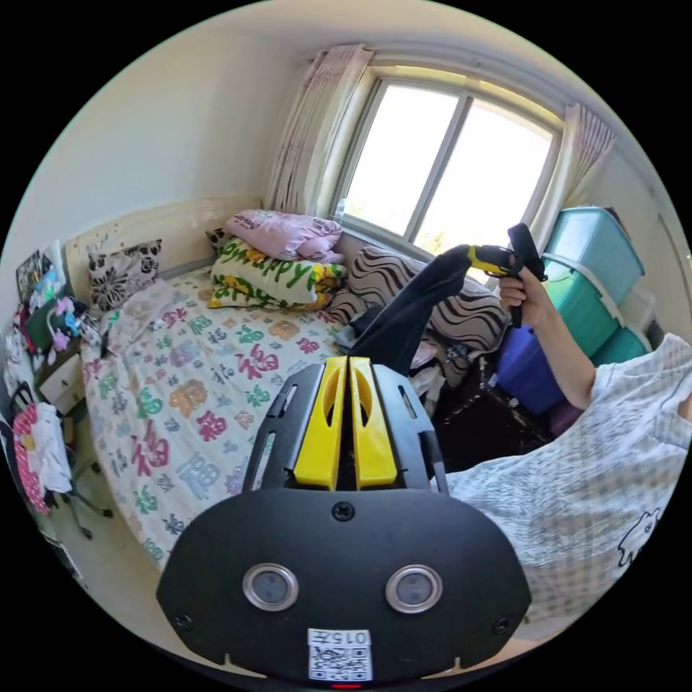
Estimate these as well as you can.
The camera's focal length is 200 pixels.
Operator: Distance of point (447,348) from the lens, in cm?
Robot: roughly 107 cm
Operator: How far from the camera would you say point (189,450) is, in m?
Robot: roughly 0.53 m
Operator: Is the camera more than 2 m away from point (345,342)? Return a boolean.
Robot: false
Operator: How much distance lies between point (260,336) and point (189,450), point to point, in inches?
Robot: roughly 26 in
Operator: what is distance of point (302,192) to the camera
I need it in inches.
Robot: roughly 48 in
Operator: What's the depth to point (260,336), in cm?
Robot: roughly 101 cm
